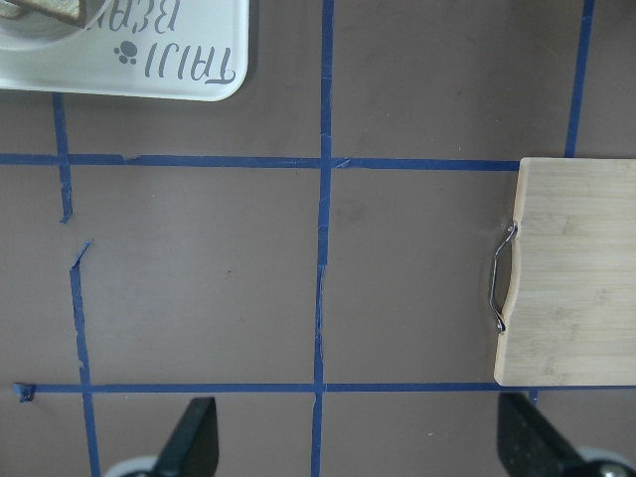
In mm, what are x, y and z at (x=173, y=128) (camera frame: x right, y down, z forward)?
(-135, -101, 425)

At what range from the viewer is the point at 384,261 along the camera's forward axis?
0.464m

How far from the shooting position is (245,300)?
467 millimetres

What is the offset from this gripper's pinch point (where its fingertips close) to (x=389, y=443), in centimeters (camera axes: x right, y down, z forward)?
(6.5, 17.0, 35.3)

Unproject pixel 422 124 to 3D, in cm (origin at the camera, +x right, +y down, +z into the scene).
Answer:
(9.6, -10.7, 43.4)

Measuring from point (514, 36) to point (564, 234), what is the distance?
0.630ft

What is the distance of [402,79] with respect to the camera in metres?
0.424

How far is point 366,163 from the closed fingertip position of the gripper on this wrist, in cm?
31.0

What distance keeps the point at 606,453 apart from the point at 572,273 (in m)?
0.237

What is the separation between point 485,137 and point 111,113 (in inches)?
13.67

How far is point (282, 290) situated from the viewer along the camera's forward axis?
18.36 inches

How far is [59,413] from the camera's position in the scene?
0.487 m

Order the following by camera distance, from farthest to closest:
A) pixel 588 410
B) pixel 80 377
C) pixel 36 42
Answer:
pixel 588 410, pixel 80 377, pixel 36 42

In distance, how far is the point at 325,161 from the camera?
43.8cm

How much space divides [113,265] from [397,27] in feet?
1.144

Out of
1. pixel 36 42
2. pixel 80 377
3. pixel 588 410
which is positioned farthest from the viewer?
pixel 588 410

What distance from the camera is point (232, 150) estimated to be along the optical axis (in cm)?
43.2

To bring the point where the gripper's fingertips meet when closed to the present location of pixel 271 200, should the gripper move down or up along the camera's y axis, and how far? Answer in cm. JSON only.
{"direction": "up", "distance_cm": 9.5}

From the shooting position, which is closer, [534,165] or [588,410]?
[534,165]

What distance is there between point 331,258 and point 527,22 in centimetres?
28.2

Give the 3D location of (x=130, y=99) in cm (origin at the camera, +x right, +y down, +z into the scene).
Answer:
(-17.1, -12.5, 41.8)

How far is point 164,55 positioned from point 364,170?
0.679 ft

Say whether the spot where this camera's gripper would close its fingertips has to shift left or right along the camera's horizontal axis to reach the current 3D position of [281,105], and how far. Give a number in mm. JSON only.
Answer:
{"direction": "left", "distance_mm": 47}

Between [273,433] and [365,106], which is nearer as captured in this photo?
[365,106]

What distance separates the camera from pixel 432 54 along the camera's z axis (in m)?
0.420

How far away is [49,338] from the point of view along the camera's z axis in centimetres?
46.6
